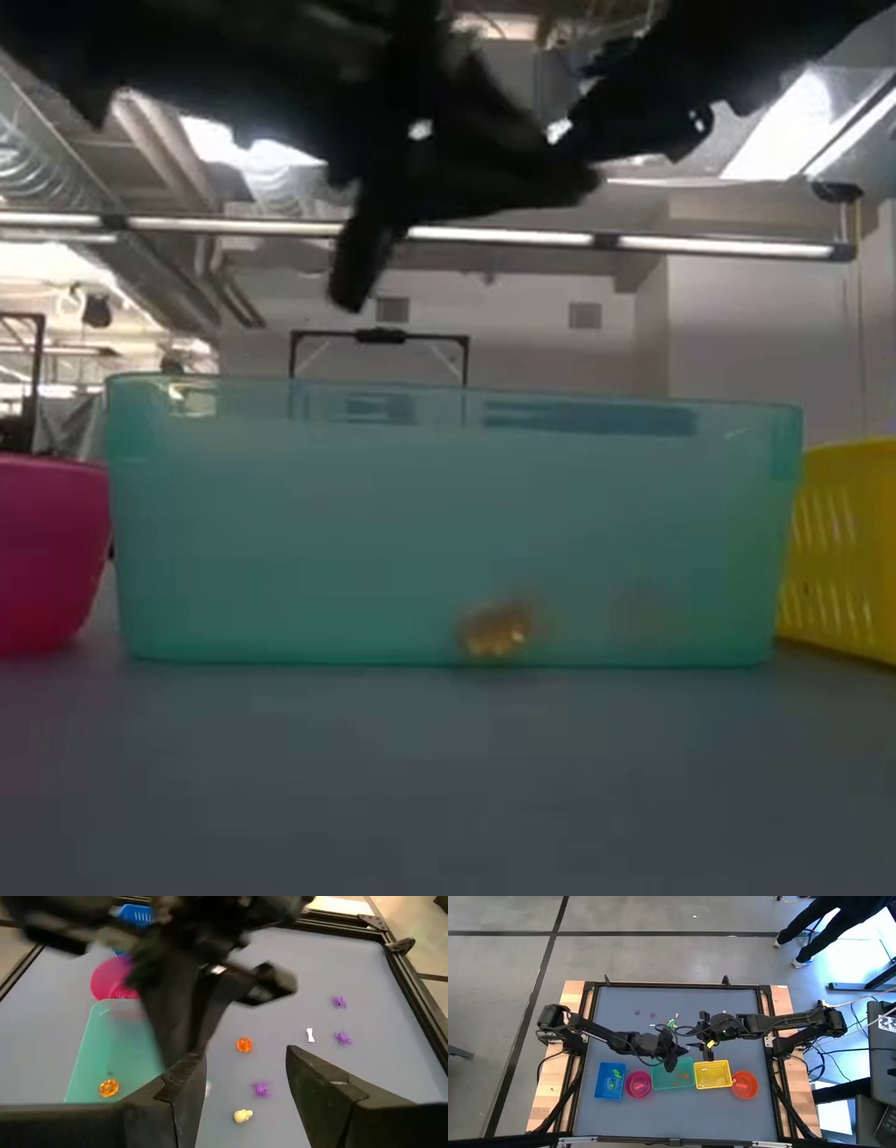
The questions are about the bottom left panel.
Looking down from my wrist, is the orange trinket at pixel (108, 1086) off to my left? Yes.
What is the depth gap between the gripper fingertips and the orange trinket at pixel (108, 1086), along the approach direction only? ~146 millimeters.
